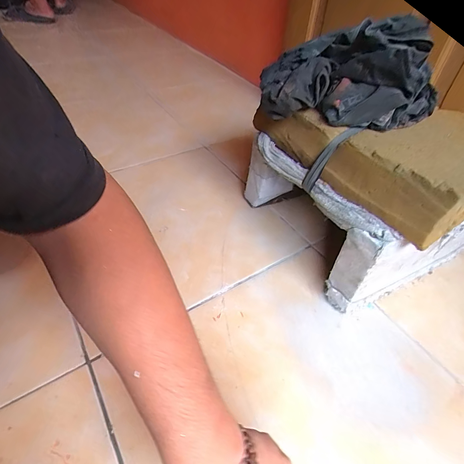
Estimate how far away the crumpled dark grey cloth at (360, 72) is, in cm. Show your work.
Edge pixels: (259, 84), (431, 70)
Physical size ≈ 25.7 cm
Size in the image = √((431 − 259)² + (84 − 70)²) = 173 px
Focal length ≈ 300 px
Depth = focal length × physical size / size in the image = 300 × 25.7 / 173 = 44.6 cm
